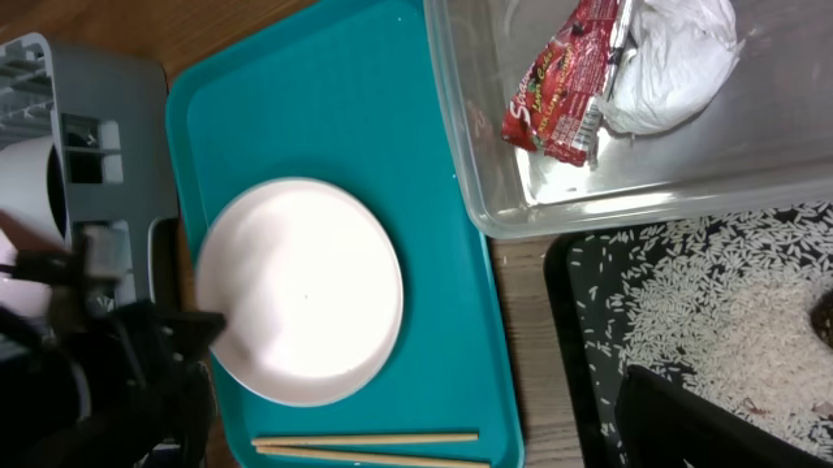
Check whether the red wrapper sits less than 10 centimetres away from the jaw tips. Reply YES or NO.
NO
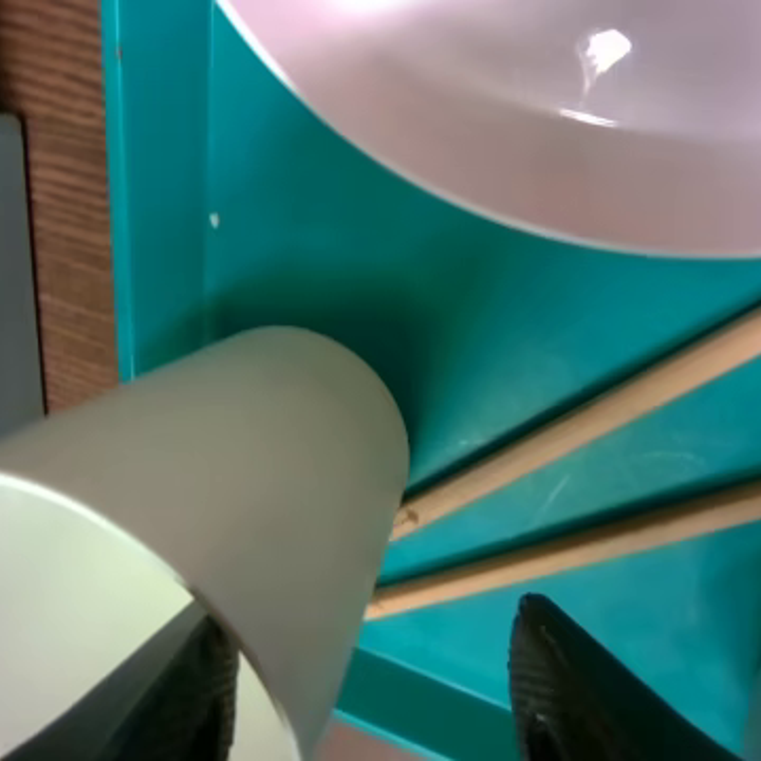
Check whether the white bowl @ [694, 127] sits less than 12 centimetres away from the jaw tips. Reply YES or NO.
YES
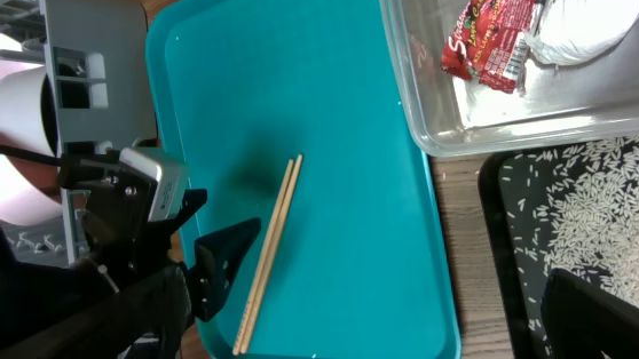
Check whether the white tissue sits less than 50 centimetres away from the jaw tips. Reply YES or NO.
YES
